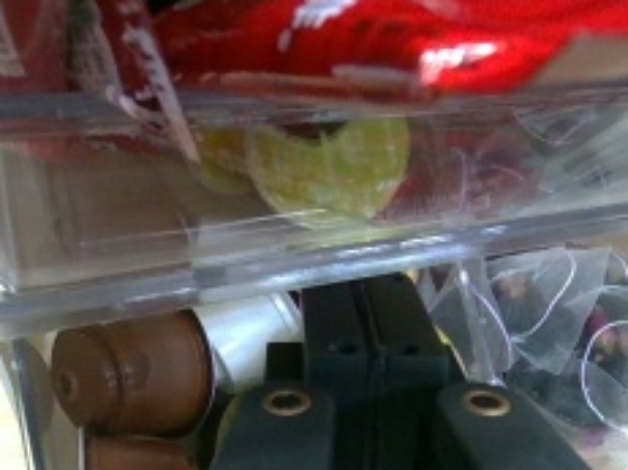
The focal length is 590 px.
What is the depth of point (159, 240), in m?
0.17
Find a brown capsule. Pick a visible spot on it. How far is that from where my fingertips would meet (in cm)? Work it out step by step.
Where the fingertips would meet: at (366, 354), depth ≈ 11.2 cm
Brown capsule: at (131, 365), depth ≈ 16.8 cm
Forward = object depth − fingertip depth = 16.8 − 11.2 = 5.6 cm
Right of the fingertips ≈ -6.1 cm
Down from the fingertips ≈ 0.6 cm
Distance = √(forward² + right² + down²) = √(5.6² + (-6.1)² + 0.6²) = 8.3 cm
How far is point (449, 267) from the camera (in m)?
0.21
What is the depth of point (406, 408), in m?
0.09
